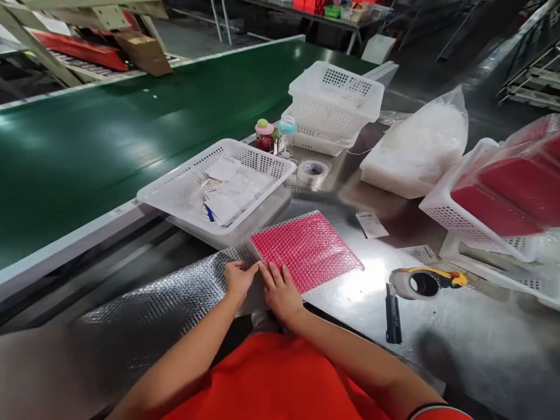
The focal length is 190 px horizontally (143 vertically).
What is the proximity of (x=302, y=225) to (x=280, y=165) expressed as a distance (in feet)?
1.024

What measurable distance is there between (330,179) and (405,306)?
79.0 centimetres

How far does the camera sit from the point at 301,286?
441 mm

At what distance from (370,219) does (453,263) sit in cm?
33.8

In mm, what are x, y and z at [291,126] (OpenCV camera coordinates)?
(45, -389, 654)

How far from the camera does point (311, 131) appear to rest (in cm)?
72.9

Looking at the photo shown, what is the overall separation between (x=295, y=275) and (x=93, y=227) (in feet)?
1.887

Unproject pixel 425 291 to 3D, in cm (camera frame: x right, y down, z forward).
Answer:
(44.0, 32.7, 51.3)

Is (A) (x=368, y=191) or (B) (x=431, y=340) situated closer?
(B) (x=431, y=340)

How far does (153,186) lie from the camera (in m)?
0.598

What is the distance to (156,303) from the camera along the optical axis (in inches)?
22.18

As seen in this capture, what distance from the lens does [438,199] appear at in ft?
1.362

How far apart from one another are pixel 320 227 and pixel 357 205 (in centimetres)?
40.5

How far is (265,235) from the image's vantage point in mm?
518

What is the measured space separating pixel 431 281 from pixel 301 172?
656 mm

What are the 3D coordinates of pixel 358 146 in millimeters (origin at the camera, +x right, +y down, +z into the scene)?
(385, -407, 869)

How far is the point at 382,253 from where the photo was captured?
57.7 centimetres

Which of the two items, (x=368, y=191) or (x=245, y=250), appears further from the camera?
(x=368, y=191)

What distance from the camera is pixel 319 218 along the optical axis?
0.543 m

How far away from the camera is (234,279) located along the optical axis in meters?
0.422
